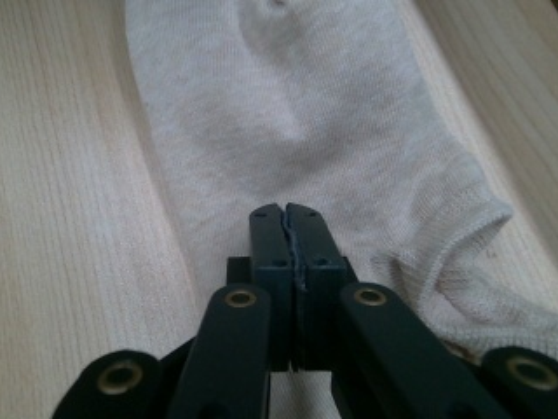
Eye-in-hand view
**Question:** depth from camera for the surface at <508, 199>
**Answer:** About 4.8 inches.

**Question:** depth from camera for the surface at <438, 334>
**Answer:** About 3.7 inches.

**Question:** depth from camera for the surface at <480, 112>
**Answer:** About 5.1 inches.

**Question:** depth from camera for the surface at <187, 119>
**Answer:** About 4.9 inches.

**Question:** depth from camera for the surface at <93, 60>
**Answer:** About 5.1 inches.

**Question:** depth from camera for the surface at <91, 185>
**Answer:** About 4.7 inches.

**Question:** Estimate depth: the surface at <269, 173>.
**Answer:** About 4.8 inches.

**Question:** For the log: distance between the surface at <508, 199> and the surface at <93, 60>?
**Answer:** About 5.7 inches.

